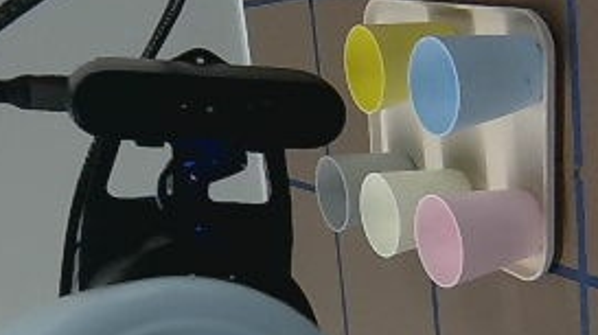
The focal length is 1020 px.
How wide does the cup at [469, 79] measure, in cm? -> It's about 6.5 cm across.
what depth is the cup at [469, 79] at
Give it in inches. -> Somewhere near 29.3 in.
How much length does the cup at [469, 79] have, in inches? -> Roughly 4.0 in.
